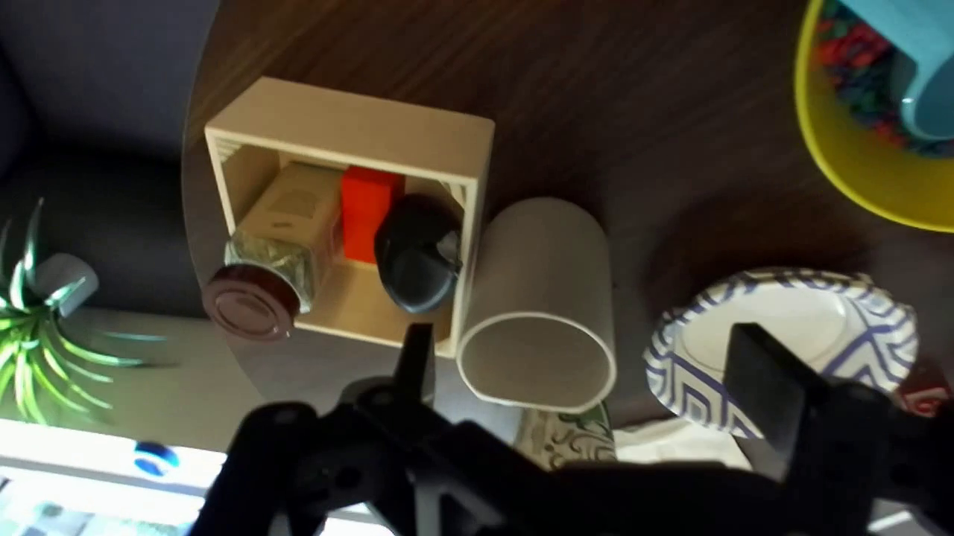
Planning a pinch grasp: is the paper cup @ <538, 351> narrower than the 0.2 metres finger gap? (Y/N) Y
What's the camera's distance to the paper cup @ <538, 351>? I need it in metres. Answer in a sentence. The camera is 0.319 metres from the paper cup @ <538, 351>.
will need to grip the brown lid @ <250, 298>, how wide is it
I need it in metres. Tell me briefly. Approximately 0.042 metres.
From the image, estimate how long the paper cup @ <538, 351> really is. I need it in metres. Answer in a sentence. I'd guess 0.117 metres.
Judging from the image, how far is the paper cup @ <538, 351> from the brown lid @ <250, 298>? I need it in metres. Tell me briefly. Approximately 0.159 metres.
